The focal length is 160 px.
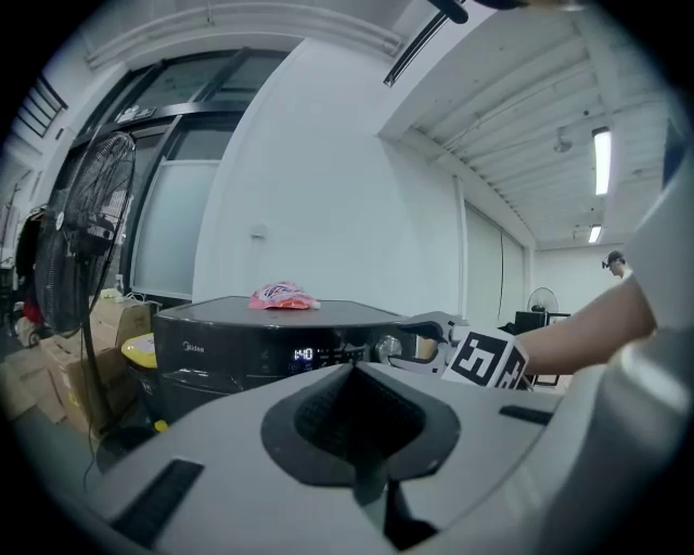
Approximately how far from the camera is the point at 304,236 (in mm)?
1011

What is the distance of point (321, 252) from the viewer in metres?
1.050

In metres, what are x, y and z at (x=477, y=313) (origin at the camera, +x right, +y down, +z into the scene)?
(1.857, 0.501, 1.987)

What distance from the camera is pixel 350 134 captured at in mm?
1132

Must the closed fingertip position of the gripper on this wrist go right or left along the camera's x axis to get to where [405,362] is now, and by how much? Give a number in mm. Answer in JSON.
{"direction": "right", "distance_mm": 81}

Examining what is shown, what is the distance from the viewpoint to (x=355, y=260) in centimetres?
112.9

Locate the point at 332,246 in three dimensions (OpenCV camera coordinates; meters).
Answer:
(-0.112, -0.218, 1.075)

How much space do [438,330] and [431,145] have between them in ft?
6.628

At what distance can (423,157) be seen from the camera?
1.429m

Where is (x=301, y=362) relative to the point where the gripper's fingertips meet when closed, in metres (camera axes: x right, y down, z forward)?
(-0.091, 0.094, 0.155)

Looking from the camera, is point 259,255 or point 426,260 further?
point 426,260

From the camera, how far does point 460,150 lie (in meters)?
1.380

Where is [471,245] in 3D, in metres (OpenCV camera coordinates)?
(1.664, -0.462, 1.911)

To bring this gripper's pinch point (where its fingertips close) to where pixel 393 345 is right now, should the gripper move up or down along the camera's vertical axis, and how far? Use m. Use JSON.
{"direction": "down", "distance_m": 0.088}

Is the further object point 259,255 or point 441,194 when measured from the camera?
point 441,194

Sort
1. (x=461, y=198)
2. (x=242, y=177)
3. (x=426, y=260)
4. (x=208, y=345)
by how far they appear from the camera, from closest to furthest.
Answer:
(x=208, y=345)
(x=242, y=177)
(x=426, y=260)
(x=461, y=198)

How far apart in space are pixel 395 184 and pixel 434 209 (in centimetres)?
49.1

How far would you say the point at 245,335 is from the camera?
9.32 inches

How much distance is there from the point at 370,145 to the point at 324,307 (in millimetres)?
1451

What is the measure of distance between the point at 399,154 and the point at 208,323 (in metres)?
1.821

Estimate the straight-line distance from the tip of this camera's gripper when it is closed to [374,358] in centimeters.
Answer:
23.8

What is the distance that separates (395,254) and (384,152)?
3.133ft

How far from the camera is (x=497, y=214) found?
6.647ft

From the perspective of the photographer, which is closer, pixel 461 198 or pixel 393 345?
pixel 393 345

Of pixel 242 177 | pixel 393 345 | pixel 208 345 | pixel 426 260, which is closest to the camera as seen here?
pixel 208 345

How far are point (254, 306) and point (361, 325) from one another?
309 millimetres

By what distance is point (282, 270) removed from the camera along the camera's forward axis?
0.968m
